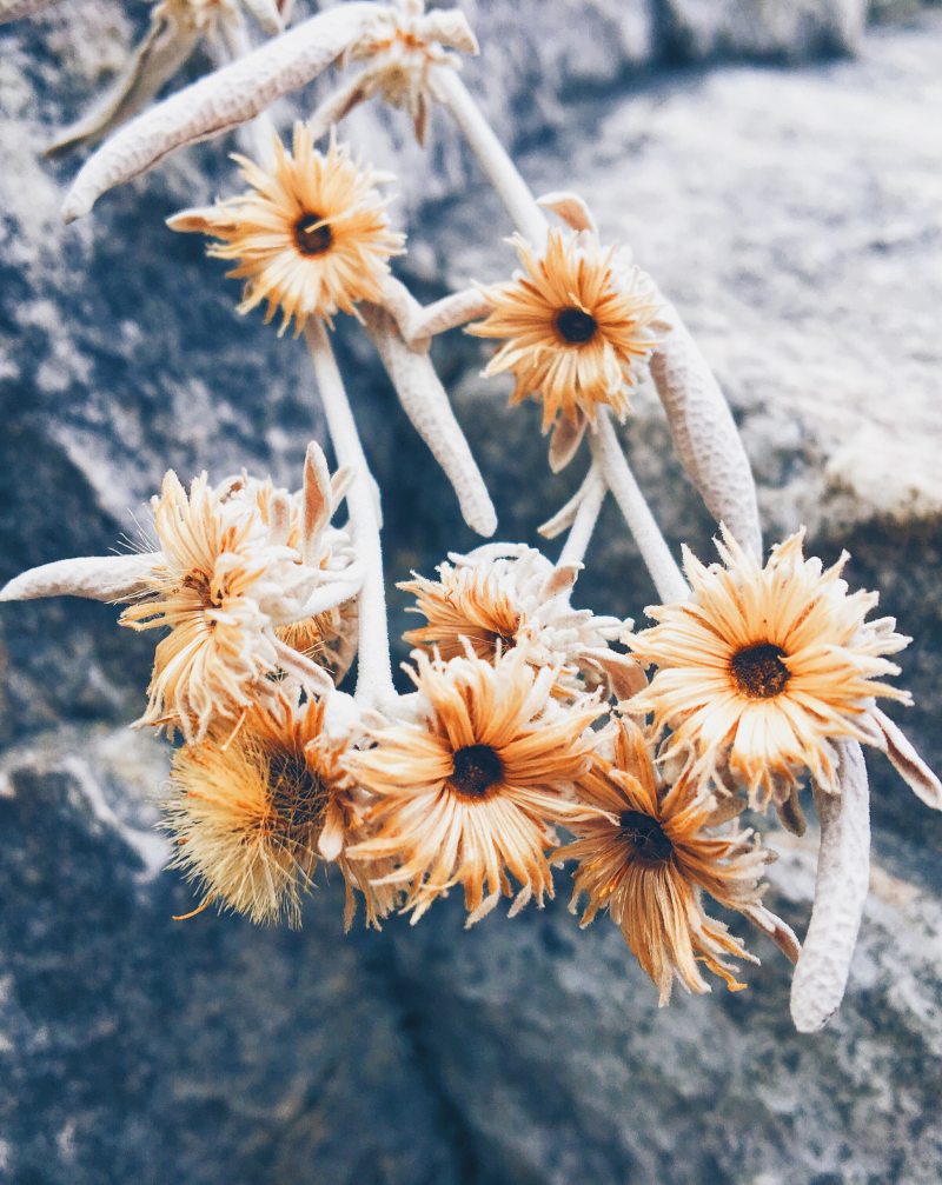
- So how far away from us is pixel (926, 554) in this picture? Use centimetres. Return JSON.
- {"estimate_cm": 15.4}
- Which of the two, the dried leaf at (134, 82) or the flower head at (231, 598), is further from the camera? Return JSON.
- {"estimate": "dried leaf"}
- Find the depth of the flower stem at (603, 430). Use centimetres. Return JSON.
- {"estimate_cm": 14.6}
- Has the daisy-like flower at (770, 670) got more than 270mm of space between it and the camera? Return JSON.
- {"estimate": false}
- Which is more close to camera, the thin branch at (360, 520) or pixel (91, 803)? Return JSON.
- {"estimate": "thin branch at (360, 520)"}
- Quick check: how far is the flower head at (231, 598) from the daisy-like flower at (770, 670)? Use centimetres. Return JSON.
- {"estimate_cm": 4.9}
